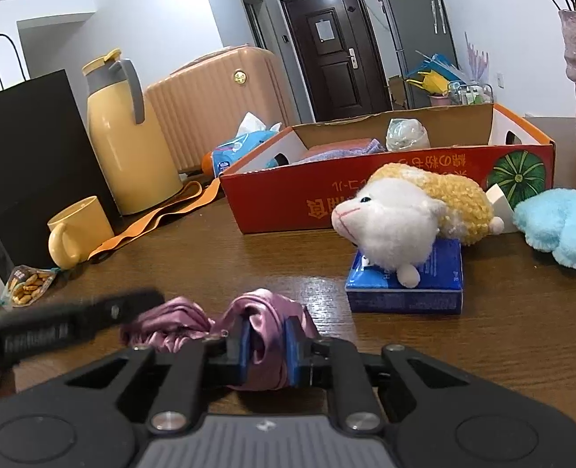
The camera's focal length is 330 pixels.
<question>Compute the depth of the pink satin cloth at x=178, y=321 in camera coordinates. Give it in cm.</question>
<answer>14.7</answer>
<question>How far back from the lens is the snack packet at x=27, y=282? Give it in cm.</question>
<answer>35.9</answer>
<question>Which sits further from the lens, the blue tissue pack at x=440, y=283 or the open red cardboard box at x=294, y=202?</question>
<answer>open red cardboard box</answer>
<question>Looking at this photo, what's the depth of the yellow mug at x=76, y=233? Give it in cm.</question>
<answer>40.6</answer>
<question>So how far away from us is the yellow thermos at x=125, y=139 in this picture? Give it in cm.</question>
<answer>50.9</answer>
